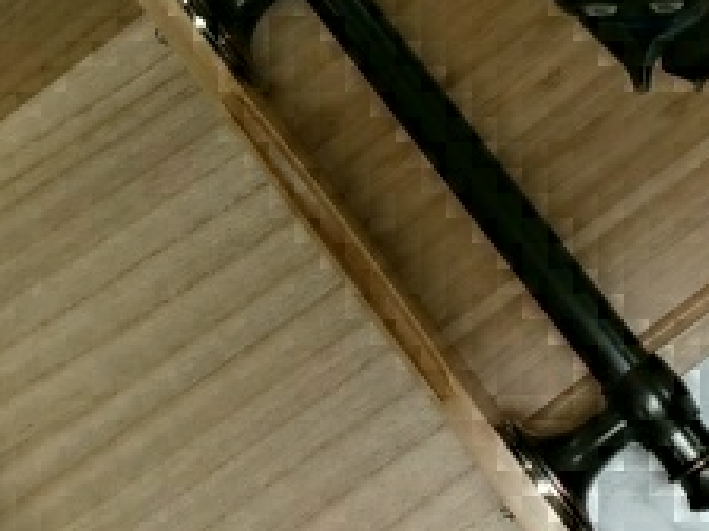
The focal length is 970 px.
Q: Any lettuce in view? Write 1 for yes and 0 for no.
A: 0
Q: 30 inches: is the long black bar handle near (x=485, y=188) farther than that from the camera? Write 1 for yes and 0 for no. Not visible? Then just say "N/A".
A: 0
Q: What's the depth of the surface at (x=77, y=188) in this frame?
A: Approximately 18 inches.
